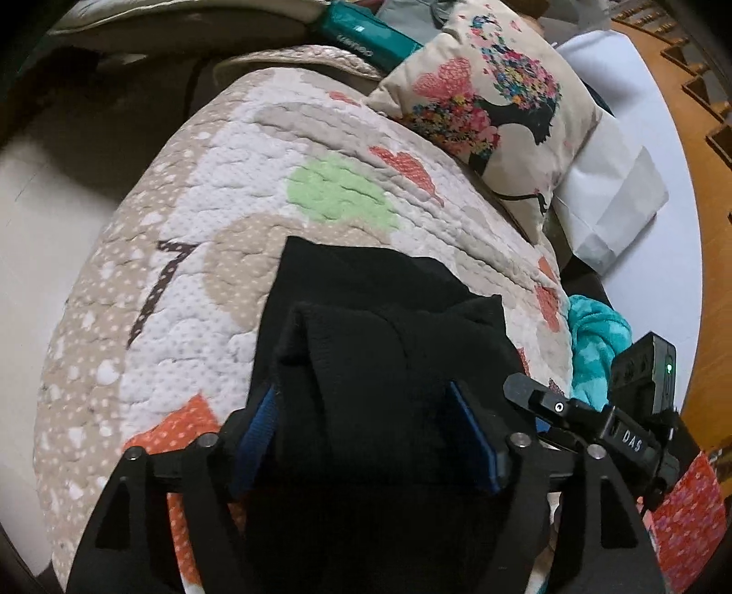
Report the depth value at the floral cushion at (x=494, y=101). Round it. 28 cm
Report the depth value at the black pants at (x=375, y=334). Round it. 11 cm
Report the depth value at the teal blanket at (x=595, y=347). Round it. 38 cm
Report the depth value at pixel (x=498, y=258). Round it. 32 cm
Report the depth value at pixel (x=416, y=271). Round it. 18 cm
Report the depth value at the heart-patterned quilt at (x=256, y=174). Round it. 17 cm
